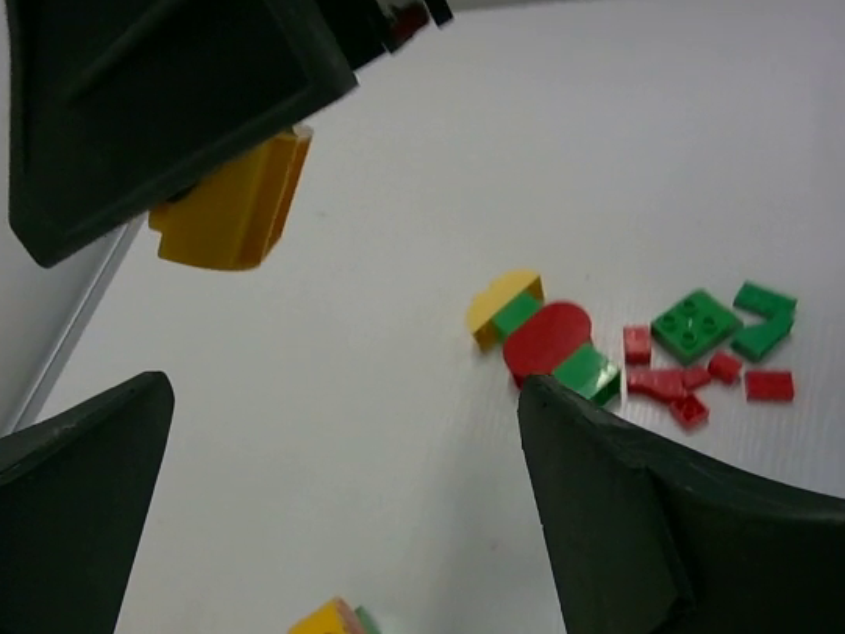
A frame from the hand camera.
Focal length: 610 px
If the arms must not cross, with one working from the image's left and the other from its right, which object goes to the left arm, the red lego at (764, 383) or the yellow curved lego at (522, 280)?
The yellow curved lego
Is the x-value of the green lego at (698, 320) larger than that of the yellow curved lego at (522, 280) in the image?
Yes
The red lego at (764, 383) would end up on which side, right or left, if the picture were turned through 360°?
Right
